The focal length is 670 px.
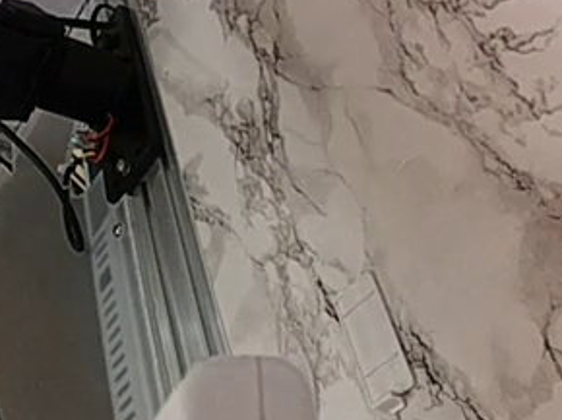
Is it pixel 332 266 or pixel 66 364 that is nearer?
pixel 332 266

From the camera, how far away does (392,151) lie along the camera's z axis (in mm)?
291

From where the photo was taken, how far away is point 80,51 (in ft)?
1.569

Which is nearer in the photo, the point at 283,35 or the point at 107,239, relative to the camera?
the point at 283,35

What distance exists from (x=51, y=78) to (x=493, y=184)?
13.55 inches

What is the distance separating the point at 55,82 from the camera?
1.539ft

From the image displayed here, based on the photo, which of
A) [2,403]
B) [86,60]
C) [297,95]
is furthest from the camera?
[2,403]

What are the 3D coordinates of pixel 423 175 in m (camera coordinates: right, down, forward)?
(0.059, -0.014, 0.275)

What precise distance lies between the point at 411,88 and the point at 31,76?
291 millimetres

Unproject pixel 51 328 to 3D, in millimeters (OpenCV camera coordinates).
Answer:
(-194, 104, 544)

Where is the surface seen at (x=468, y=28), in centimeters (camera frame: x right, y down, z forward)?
(8.1, -7.5, 27.1)

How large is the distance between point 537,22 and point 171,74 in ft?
0.978

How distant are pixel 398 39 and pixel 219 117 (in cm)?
14.4

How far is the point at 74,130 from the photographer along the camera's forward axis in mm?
593

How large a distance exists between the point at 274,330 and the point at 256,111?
0.128 meters

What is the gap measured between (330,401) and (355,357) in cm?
2.4

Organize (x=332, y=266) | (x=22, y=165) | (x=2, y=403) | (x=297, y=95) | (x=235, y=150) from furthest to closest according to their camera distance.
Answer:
1. (x=22, y=165)
2. (x=2, y=403)
3. (x=235, y=150)
4. (x=297, y=95)
5. (x=332, y=266)

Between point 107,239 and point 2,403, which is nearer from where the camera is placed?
point 107,239

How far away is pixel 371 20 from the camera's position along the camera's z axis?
321 mm

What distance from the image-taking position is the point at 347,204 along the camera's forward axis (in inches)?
12.06

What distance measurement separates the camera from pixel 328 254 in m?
0.309

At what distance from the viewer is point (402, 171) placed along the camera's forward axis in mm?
285

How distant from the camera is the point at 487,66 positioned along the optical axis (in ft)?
0.849
